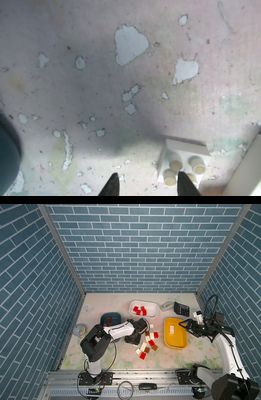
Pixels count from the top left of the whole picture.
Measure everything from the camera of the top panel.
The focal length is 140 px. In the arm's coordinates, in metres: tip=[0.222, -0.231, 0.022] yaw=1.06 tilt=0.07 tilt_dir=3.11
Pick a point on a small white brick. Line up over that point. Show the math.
Small white brick: at (190, 156)
Spot straight below the gripper: (147, 159)
Gap right in the picture: about 0.030 m
Gap up in the picture: about 0.012 m
Picture right, in the arm's axes = (cos(yaw), sin(yaw)) = (cos(1.06), sin(1.06)) = (0.489, 0.872)
Picture up, in the arm's axes = (-sin(yaw), cos(yaw)) = (-0.872, 0.489)
Move = gap right * picture right + gap up * picture up = 0.030 * (0.489, 0.872) + 0.012 * (-0.872, 0.489) = (0.004, 0.032) m
Target = tip + move = (0.222, -0.231) + (0.004, 0.032) = (0.226, -0.199) m
Distance to move = sqrt(0.004^2 + 0.032^2) = 0.032 m
Lined up to begin with (within 0.02 m)? 0.032 >= 0.02, so no
